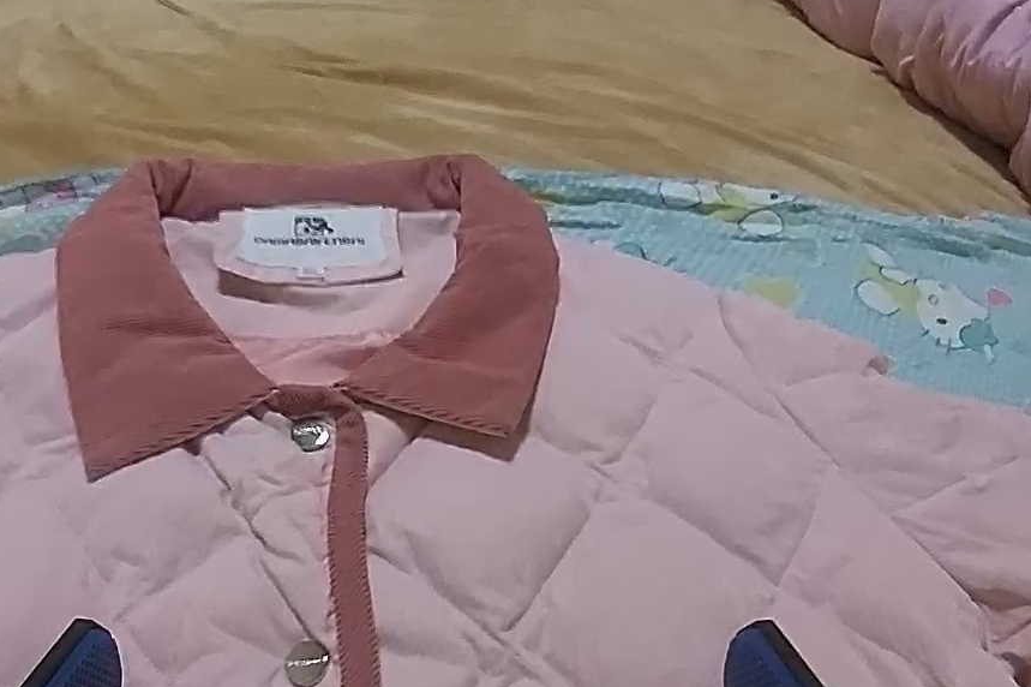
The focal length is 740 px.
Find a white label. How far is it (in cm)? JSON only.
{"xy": [300, 240], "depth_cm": 34.5}
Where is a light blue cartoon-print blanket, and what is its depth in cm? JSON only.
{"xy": [988, 305], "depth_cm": 39.7}
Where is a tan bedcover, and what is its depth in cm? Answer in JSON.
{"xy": [328, 29], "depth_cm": 62.1}
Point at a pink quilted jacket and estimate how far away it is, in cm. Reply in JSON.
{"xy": [514, 473], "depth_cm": 26.2}
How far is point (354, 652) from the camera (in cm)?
21.8
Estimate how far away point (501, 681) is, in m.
0.21
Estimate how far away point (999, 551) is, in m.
0.22
